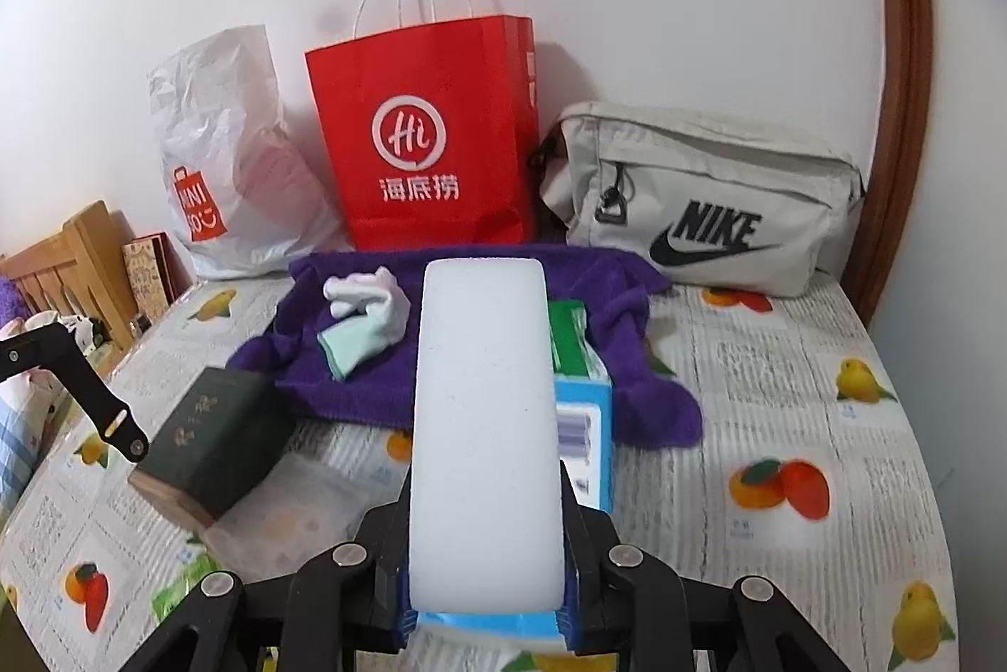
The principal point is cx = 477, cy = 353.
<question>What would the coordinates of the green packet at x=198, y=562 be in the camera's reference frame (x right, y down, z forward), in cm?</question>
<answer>[-18.8, 13.2, 21.8]</answer>
